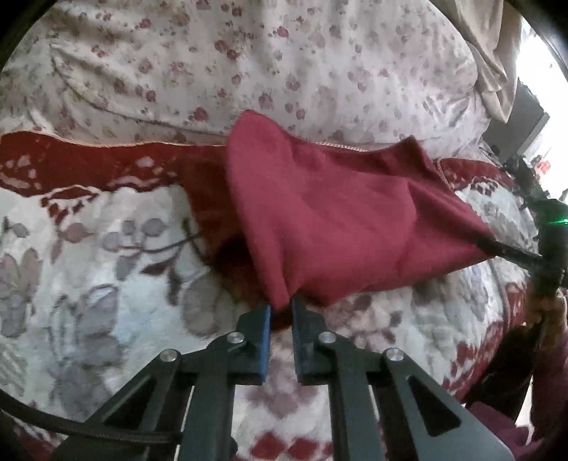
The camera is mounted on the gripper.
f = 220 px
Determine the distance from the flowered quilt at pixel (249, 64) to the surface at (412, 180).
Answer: 31.4 centimeters.
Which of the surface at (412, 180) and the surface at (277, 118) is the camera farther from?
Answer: The surface at (277, 118).
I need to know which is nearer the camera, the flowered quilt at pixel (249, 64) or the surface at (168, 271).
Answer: The surface at (168, 271).
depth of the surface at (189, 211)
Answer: 21.8 centimeters.
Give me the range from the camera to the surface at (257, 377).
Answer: 6.6 centimeters.
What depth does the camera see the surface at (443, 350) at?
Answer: 18.0 centimeters.
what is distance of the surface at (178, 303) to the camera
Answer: 15.8 centimeters.
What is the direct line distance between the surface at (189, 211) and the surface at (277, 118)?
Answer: 23.1 centimeters.
